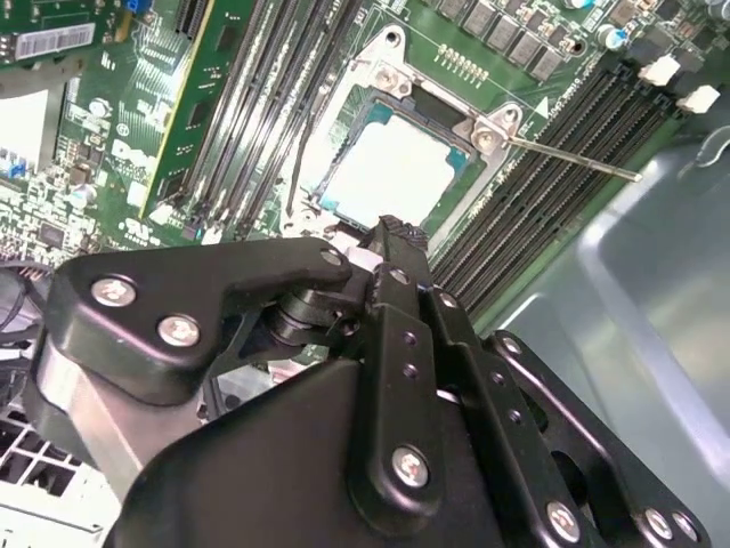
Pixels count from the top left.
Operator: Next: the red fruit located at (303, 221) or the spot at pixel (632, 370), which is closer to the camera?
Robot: This photo doesn't show any red fruit.
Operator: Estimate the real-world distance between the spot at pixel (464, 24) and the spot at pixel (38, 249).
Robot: The distance separating the spot at pixel (464, 24) and the spot at pixel (38, 249) is roughly 22.9 centimeters.
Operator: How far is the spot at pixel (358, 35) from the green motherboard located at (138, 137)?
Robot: Taking depth into account, the spot at pixel (358, 35) and the green motherboard located at (138, 137) are 10.4 centimeters apart.
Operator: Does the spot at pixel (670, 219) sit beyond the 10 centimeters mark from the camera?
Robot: Yep.
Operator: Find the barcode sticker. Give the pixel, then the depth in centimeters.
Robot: (51, 42), 13.0 centimeters
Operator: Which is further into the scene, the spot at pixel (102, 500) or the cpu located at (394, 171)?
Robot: Out of the spot at pixel (102, 500) and the cpu located at (394, 171), the one further from the camera is the spot at pixel (102, 500).
